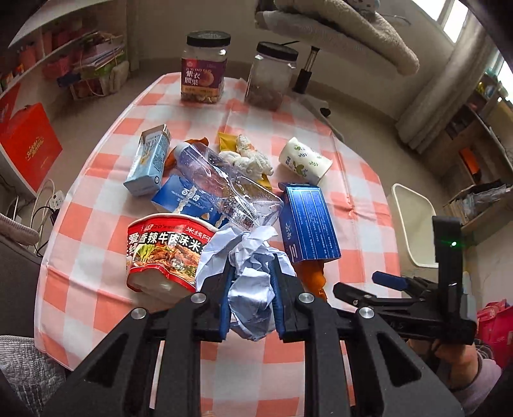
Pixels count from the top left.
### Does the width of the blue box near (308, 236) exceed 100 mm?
no

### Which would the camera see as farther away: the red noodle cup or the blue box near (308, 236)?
The blue box, by depth.

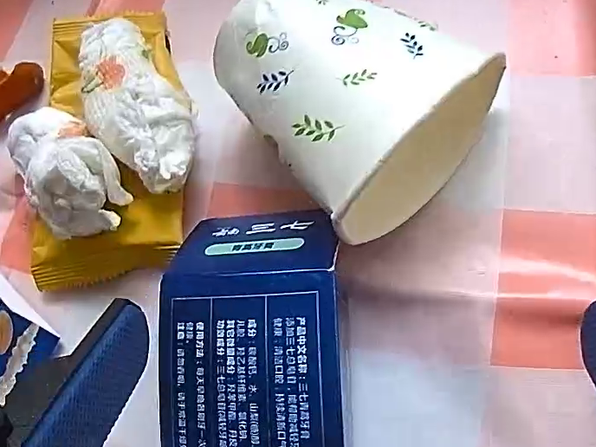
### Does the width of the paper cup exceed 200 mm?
no

